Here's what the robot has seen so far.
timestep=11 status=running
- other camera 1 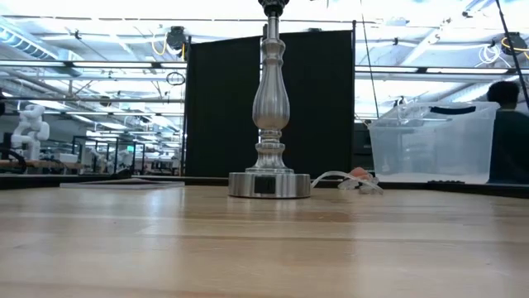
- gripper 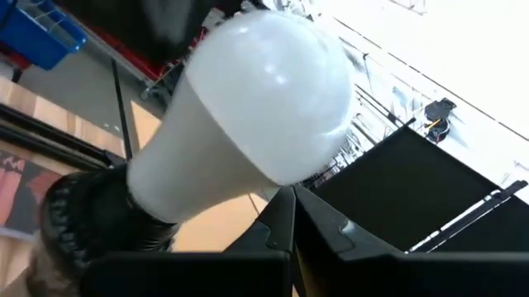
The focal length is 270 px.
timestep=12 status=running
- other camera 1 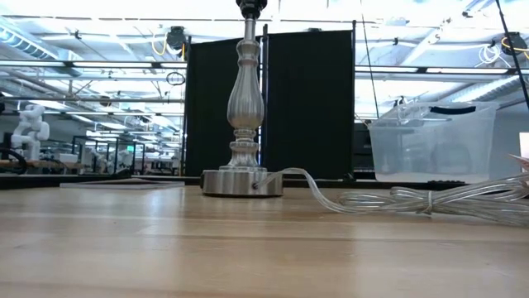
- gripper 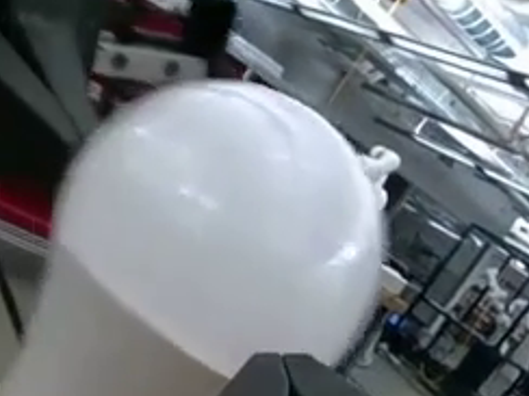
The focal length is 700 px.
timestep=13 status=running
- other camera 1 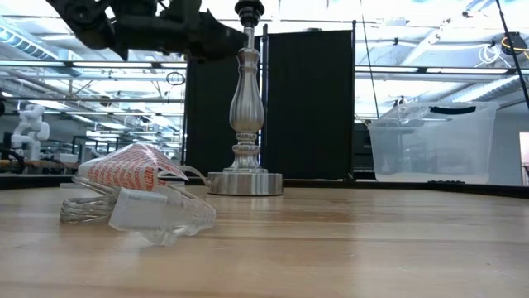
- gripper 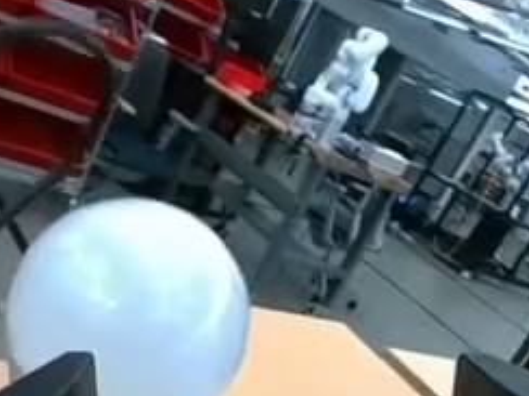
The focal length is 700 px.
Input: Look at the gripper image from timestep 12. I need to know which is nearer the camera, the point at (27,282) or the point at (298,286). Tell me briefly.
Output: Looks like the point at (298,286).
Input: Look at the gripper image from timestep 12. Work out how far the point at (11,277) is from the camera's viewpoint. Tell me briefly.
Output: Roughly 133.2 inches from the viewpoint.
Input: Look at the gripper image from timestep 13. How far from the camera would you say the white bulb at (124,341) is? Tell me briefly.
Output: I'd estimate 6.1 inches.
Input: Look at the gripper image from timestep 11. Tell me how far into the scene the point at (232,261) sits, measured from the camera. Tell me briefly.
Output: About 1.3 inches from the camera.
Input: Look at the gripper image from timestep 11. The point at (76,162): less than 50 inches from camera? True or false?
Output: True
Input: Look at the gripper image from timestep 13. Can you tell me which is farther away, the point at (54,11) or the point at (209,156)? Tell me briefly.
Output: The point at (209,156) is more distant.
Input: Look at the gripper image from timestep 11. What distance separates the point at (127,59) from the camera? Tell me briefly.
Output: Maybe 121.6 inches.
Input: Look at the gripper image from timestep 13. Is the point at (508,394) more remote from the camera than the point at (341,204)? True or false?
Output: False
